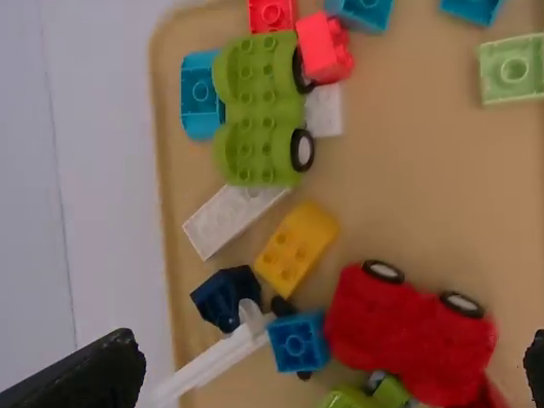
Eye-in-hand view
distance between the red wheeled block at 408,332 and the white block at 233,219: 13.7 cm
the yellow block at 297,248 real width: 3.4 cm
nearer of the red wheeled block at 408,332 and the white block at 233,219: the red wheeled block
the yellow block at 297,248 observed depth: 25.4 cm
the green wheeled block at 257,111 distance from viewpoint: 25.2 cm
